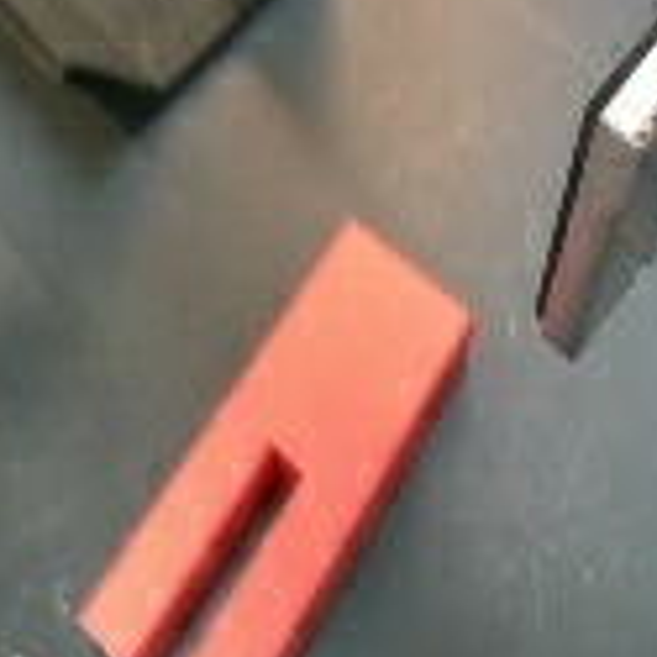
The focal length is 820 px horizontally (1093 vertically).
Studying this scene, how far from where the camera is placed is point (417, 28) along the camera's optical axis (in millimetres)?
268

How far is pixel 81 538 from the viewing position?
0.682 ft

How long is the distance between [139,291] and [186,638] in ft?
0.249

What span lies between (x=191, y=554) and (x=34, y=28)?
4.64 inches

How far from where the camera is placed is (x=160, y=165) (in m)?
0.251

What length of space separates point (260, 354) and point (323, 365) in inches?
0.63

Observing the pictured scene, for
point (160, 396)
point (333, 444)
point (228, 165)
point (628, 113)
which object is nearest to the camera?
point (628, 113)

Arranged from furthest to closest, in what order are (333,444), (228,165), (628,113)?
(228,165)
(333,444)
(628,113)

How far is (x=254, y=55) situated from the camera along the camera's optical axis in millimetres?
267

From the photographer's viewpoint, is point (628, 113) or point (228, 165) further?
point (228, 165)

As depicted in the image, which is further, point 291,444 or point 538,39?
point 538,39

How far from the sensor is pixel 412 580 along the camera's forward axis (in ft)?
0.656

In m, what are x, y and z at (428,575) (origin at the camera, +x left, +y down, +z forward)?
(-0.024, 0.044, 0.200)

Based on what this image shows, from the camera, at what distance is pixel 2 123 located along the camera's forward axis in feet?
0.857

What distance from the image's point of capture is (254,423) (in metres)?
0.201

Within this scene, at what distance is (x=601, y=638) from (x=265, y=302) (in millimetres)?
108

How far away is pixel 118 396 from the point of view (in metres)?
0.223

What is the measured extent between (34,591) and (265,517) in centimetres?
5.8

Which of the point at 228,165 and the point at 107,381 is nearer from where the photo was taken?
the point at 107,381

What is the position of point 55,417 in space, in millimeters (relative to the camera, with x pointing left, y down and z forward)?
(73, 18, 221)

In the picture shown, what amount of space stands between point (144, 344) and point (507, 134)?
11.8 cm

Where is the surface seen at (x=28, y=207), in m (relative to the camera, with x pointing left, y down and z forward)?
(0.091, -0.028, 0.248)

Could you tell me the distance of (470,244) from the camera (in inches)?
9.24
